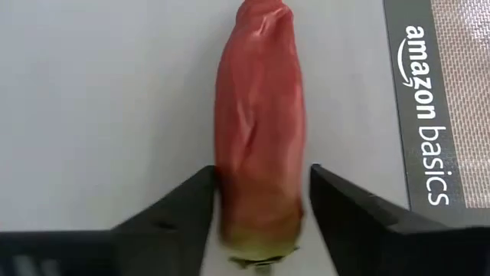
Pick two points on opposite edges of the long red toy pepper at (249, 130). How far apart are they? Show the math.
Physical size ~ 3.5 cm
Edges: (214, 130), (304, 130)
Size in the image = 304 - 214 = 90 px
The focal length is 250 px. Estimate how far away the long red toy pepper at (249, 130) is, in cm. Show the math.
Depth = focal length * physical size / size in the image = 250 * 3.5 / 90 = 9.7 cm
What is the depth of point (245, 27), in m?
0.101
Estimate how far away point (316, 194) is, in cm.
9.6
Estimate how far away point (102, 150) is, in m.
0.124
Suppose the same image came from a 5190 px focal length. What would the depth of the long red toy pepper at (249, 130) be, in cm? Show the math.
Depth = focal length * physical size / size in the image = 5190 * 3.5 / 90 = 201.8 cm
